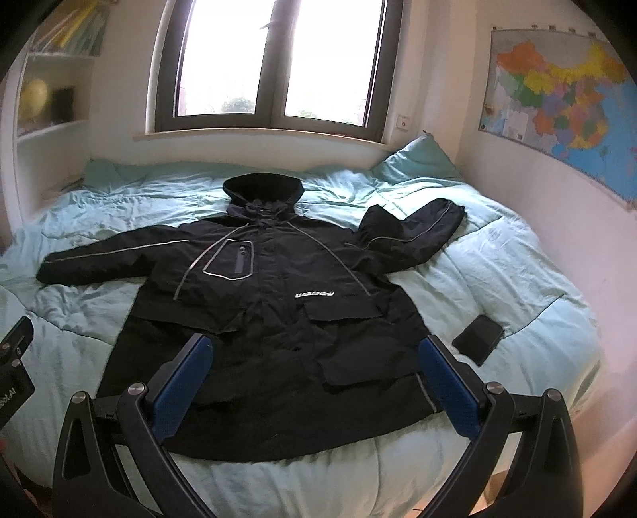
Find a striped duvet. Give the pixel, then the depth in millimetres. no striped duvet in view
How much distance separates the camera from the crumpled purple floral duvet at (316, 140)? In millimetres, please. no crumpled purple floral duvet visible
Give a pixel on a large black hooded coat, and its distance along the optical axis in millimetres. (270, 311), 399 mm
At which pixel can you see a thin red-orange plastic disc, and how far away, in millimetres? can't see any thin red-orange plastic disc
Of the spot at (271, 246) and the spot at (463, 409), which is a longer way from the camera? spot at (271, 246)
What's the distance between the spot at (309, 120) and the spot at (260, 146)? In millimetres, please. 284
